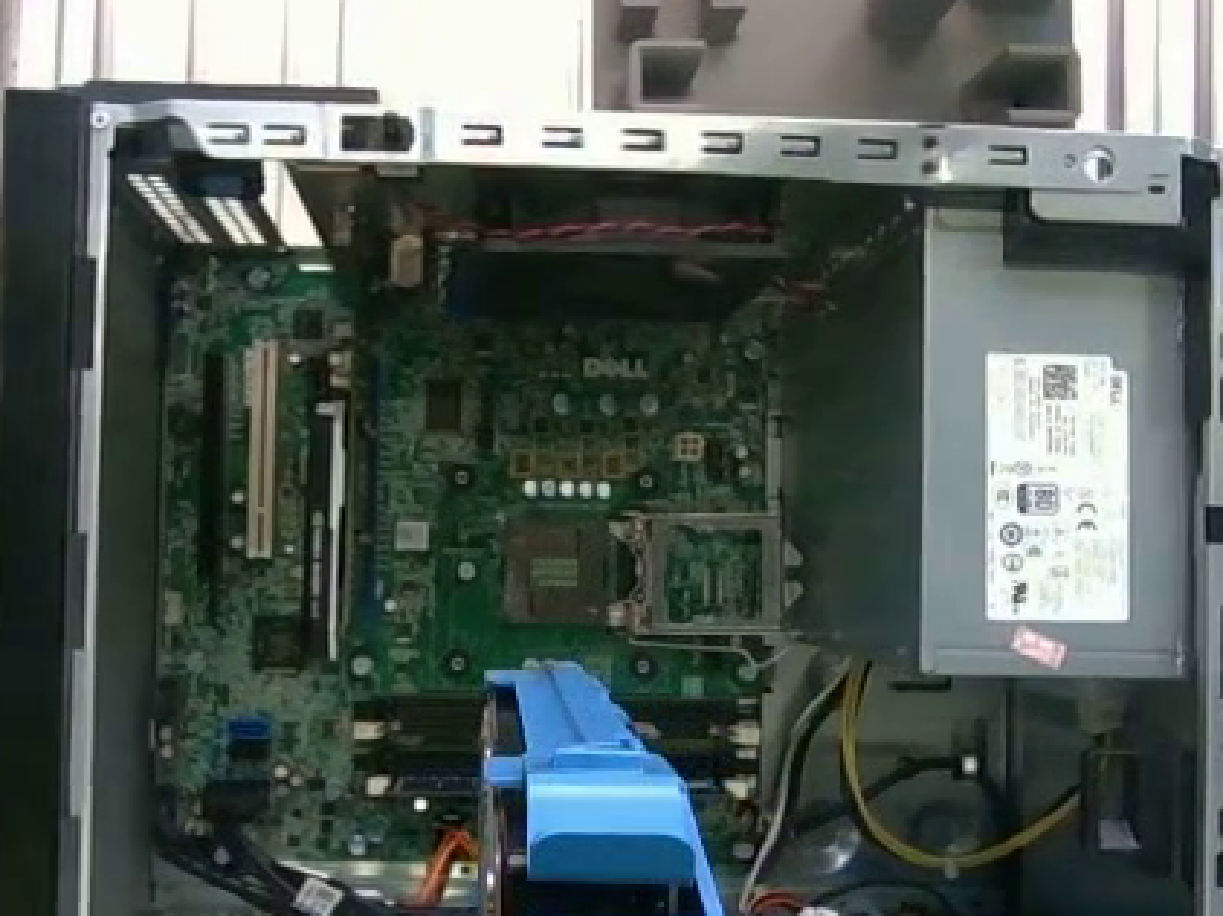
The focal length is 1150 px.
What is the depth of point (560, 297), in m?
0.392
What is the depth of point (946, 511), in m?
0.331
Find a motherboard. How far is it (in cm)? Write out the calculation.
Position in the image: (421, 494)
Edge pixels: (164, 553), (784, 567)
Size in the image = √((784 - 164)² + (567 - 553)²) = 620 px
Real size ≈ 24.5 cm
Depth = focal length × real size / size in the image = 1150 × 24.5 / 620 = 45.4 cm
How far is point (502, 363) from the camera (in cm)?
46.8
